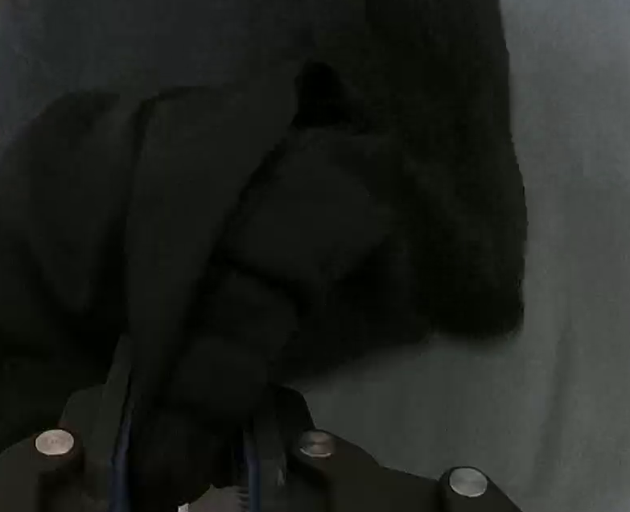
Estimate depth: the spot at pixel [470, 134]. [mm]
200 mm.
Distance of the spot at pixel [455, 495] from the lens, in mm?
80 mm.
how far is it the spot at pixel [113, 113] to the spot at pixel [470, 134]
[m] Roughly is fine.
0.14 m.
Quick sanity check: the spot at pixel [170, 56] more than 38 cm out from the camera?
Nope.
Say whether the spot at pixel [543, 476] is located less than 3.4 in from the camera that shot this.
Nope.
